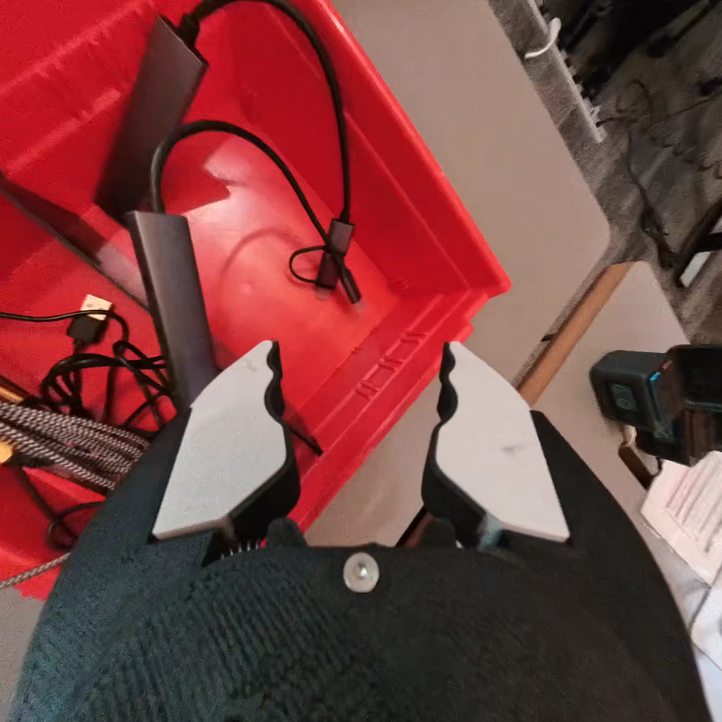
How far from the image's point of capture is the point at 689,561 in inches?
18.06

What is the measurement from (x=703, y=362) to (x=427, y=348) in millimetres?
303

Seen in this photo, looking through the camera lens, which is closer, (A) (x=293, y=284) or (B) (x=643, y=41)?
(A) (x=293, y=284)

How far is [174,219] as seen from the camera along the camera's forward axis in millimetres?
133

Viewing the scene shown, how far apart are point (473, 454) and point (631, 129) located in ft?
6.341

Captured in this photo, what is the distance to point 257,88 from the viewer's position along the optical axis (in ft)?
0.602

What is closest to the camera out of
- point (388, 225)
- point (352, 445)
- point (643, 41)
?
point (352, 445)

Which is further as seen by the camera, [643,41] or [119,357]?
[643,41]

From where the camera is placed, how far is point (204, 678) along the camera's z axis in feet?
0.130

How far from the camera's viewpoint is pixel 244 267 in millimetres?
217

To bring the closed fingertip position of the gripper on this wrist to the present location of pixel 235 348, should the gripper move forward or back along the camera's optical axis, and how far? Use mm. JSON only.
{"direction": "forward", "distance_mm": 77}

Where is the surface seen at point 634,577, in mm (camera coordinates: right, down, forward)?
(48, 38, 53)

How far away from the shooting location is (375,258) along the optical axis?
24.0 centimetres

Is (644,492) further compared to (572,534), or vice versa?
(644,492)

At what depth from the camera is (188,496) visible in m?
0.065

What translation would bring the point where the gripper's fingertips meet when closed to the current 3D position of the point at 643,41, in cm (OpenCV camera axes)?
(105.8, -119.0, 99.1)

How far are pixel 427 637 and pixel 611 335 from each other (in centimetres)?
40.7

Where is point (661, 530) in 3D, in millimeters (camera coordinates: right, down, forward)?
(419, 236, 422)

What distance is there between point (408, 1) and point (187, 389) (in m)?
0.332

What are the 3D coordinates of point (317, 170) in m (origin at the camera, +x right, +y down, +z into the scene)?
(-0.029, -0.130, 0.206)

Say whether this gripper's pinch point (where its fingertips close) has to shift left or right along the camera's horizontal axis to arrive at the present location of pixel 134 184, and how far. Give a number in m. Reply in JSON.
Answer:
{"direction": "left", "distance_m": 0.128}

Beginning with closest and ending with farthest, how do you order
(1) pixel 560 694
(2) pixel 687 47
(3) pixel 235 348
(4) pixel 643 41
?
(1) pixel 560 694, (3) pixel 235 348, (4) pixel 643 41, (2) pixel 687 47

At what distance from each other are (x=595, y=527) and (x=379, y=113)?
0.585 ft

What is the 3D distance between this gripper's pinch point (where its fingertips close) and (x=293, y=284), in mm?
111

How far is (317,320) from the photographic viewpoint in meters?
0.239

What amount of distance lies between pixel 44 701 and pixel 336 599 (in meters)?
0.040

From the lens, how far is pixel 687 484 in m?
0.429
